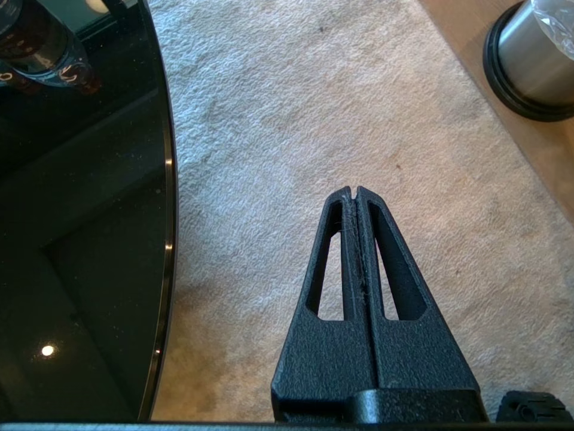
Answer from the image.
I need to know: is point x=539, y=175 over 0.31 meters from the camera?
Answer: Yes
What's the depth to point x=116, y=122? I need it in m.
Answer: About 0.246 meters
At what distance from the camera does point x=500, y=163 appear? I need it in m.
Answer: About 0.663 meters
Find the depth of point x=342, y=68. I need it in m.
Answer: About 0.703 meters
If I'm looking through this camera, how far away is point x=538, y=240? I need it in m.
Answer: About 0.643 meters
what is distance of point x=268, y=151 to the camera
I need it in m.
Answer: About 0.694 meters
